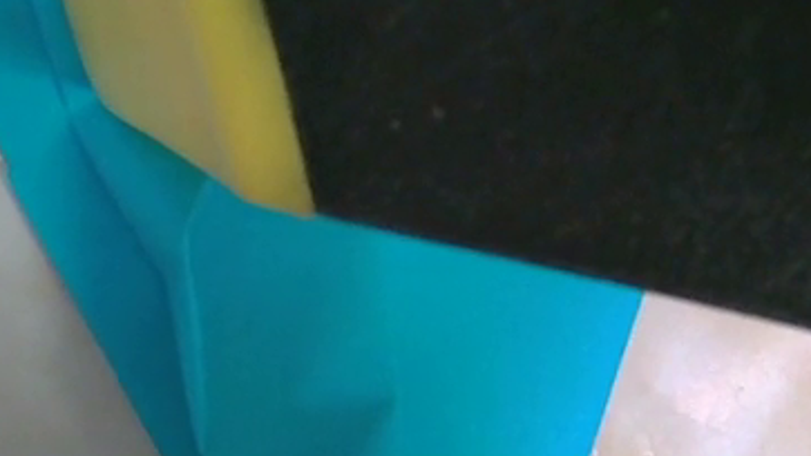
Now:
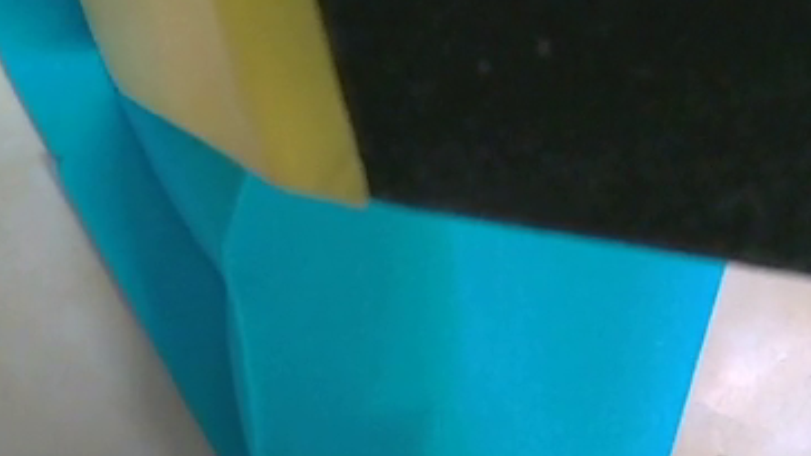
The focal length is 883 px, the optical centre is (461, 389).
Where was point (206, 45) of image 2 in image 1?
moved
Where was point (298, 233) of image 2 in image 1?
[249, 239]
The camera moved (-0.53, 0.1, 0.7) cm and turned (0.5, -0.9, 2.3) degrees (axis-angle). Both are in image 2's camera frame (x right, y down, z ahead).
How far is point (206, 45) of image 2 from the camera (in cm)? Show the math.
Match in image 1: it moved, so can't triangulate
Depth by eye ~ 4.4 cm
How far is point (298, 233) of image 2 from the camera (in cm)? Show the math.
Match in image 1: (249, 239)
Lens distortion: small
Corrected for the turn = (249, 239) rotated by (-0.5, 0.9, -2.3) degrees = (258, 256)
Disparity in x = 258 - 298 = -40 px
Pixels from centre = 258 - 461 = -203 px
Depth = (focal length * move right - pixels from centre * move ahead) / disparity = (883 * (-0.53) - (-203) * 0.7) / (-40) = (-467.99 - (-142.1)) / (-40) = -325.89 / (-40) = 8.1 cm
